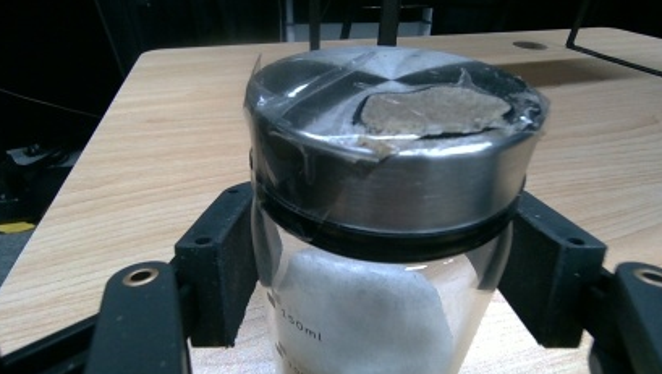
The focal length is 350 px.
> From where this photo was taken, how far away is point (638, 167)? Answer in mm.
240 mm, roughly.
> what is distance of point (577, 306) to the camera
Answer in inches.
2.8 in.
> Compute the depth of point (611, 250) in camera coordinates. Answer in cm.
Estimated at 17.4 cm.
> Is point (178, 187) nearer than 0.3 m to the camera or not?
Yes
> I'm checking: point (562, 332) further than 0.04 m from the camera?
Yes
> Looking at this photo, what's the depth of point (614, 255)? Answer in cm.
17.1 cm.
